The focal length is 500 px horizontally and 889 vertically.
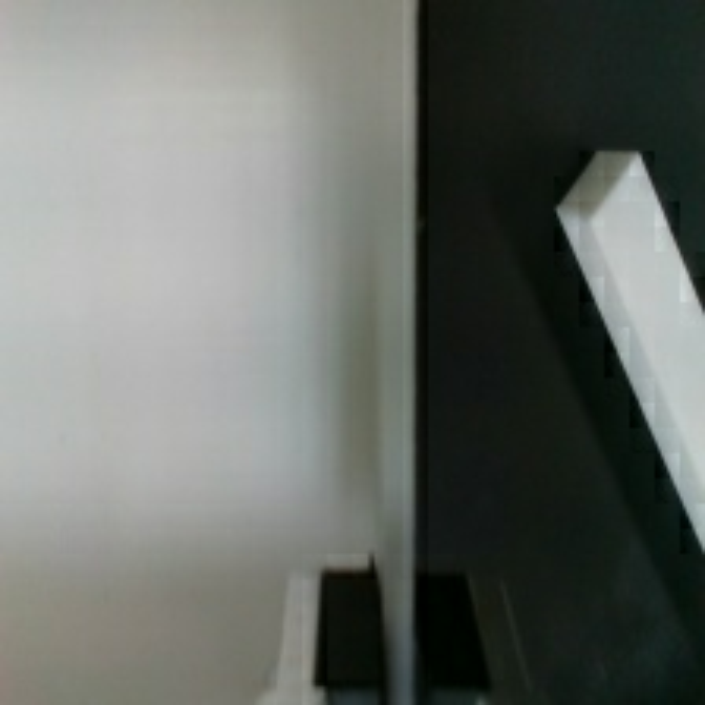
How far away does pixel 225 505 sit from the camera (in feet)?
0.470

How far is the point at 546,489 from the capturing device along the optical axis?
0.217 m

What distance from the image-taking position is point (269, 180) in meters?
0.138

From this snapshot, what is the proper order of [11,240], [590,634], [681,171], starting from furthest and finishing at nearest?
[590,634] > [681,171] > [11,240]

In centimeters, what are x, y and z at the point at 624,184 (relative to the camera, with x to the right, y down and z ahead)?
(9.2, -3.2, 17.2)

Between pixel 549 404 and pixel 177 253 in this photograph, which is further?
pixel 549 404

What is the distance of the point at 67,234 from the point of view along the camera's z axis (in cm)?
13.8

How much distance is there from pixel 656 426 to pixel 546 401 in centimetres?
4.3

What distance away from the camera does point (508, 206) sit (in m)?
0.202

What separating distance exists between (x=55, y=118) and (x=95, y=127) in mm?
11

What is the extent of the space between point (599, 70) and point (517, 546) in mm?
116

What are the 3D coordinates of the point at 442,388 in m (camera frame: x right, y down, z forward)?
(0.036, 0.010, 0.211)

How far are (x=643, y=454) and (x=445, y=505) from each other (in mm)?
86

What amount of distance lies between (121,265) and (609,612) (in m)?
0.214

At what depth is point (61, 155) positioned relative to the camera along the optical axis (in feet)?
0.449

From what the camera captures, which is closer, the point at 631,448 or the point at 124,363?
the point at 124,363

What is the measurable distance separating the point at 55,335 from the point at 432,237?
13.4cm

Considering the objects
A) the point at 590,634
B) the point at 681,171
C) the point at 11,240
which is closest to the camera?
the point at 11,240

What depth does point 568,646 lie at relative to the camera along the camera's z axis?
0.227m

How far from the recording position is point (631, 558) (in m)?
0.222

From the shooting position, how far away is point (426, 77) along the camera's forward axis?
19.5 cm

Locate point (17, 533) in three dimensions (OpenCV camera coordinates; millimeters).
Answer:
(-98, 30, 143)

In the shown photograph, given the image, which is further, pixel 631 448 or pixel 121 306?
pixel 631 448
